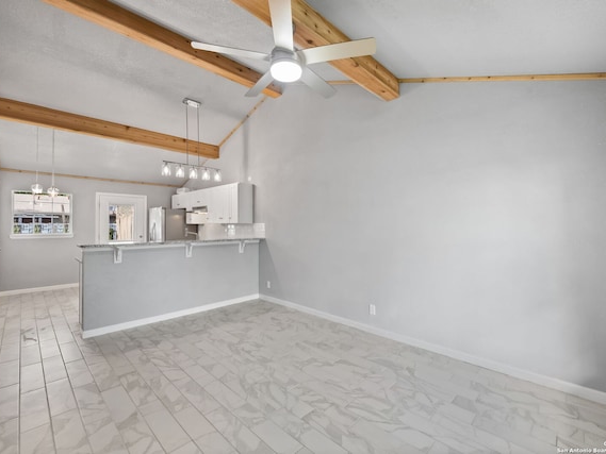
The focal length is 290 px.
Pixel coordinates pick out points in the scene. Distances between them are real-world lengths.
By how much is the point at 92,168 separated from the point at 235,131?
3079mm

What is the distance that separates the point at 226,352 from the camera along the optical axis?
295cm

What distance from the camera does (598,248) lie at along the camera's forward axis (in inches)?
83.3

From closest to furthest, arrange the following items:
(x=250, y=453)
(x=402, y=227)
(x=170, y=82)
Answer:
(x=250, y=453) → (x=402, y=227) → (x=170, y=82)

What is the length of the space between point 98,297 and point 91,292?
0.31 feet

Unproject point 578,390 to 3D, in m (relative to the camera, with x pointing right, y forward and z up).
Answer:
(2.15, 2.20, -1.28)

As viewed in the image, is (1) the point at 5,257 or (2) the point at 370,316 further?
(1) the point at 5,257

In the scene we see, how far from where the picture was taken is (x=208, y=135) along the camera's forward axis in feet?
18.6

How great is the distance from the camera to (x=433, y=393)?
2224 mm

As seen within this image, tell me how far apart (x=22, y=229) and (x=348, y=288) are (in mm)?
6340

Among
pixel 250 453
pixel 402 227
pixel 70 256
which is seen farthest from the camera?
pixel 70 256

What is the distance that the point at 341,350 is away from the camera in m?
3.01

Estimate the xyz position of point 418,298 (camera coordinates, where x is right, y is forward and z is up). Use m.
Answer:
(1.25, 3.08, -0.77)

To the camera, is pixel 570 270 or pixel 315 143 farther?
pixel 315 143

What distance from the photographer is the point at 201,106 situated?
4.75 meters

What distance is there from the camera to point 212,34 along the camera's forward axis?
2.98 m

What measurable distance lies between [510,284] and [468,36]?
203cm

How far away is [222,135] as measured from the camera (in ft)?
18.9

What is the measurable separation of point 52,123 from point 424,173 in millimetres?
5187

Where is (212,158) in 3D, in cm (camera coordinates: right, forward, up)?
(-194, 620, 146)

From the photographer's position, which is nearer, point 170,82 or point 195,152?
point 170,82

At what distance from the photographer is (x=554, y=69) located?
7.08 feet

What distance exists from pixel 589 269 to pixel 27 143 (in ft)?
24.7
